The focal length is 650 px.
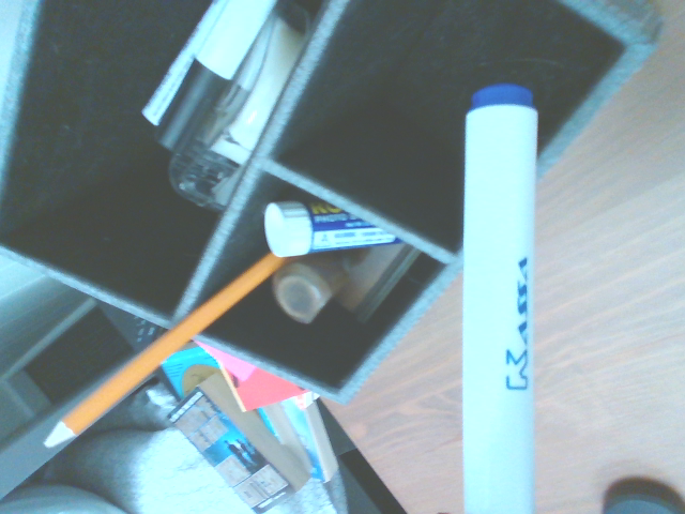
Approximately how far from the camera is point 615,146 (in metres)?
0.26

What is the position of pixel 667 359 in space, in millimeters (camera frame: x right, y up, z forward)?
(143, -48, 289)

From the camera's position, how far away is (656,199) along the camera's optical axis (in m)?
0.26

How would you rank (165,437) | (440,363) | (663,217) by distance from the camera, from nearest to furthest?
(663,217), (440,363), (165,437)

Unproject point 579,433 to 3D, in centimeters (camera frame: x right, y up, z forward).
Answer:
(11.5, -8.9, 32.0)

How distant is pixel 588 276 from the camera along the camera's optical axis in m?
0.29

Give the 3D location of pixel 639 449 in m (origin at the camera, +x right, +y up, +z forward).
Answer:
(0.139, -0.094, 0.309)

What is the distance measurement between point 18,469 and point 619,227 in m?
0.86

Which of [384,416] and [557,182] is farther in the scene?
[384,416]

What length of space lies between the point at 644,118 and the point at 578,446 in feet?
0.54

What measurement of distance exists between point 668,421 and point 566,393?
1.77 inches

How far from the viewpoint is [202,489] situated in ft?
2.89

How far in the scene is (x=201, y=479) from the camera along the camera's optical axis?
2.866ft

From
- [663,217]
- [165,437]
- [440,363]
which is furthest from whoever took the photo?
[165,437]

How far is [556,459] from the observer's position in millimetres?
332

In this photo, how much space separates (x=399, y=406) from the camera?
396mm

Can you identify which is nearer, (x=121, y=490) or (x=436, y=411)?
(x=436, y=411)

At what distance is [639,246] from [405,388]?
6.53 inches

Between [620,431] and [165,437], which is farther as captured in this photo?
[165,437]

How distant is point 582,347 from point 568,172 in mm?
85

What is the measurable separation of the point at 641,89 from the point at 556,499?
0.696ft

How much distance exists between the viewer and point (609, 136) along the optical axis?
0.850ft

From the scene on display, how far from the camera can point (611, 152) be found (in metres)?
0.26
